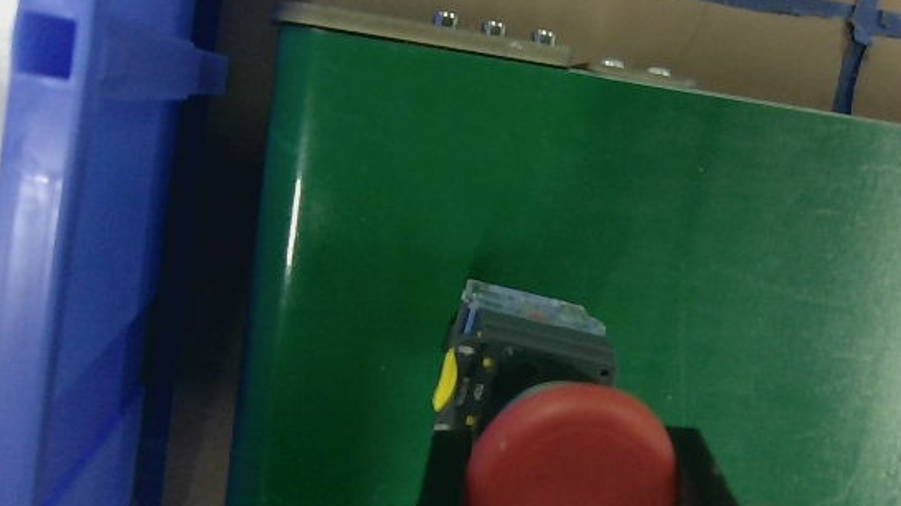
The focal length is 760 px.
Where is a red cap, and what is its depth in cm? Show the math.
Location: (571, 472)
Edge pixels: (467, 488), (674, 488)
Size in the image = 674 - 467 = 207 px
Physical size ≈ 3.6 cm
Distance = focal length * physical size / size in the image = 760 * 3.6 / 207 = 13.2 cm
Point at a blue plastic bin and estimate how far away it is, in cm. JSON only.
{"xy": [106, 60], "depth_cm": 14.4}
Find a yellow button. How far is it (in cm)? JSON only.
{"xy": [451, 373], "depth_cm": 16.5}
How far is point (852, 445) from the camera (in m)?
0.242
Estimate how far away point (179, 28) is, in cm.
23.2
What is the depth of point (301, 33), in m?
0.200
